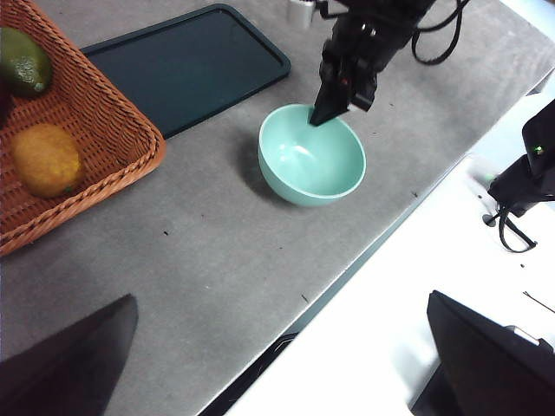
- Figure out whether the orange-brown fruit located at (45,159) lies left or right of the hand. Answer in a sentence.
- To line up with the orange-brown fruit located at (45,159), the gripper must shift left.
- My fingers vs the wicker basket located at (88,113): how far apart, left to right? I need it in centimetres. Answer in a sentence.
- Compared with the fingertips, the wicker basket located at (88,113) sits off to the side by 21.1 cm to the left.
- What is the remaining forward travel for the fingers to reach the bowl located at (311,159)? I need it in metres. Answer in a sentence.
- The along-axis distance from the fingertips to the bowl located at (311,159) works out to 0.364 m.
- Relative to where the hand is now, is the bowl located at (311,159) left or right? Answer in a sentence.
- To bring the tool in line with the bowl located at (311,159), nudge it right.
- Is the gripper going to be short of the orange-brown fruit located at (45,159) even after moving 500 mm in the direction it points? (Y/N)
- N.
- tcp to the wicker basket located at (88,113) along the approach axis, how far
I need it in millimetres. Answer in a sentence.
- The along-axis distance from the fingertips to the wicker basket located at (88,113) works out to 329 mm.
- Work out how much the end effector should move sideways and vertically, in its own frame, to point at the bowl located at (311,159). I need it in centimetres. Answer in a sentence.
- To line the gripper up with the bowl located at (311,159) in its own frame, it should move 3.3 cm to the right and 4.1 cm down.
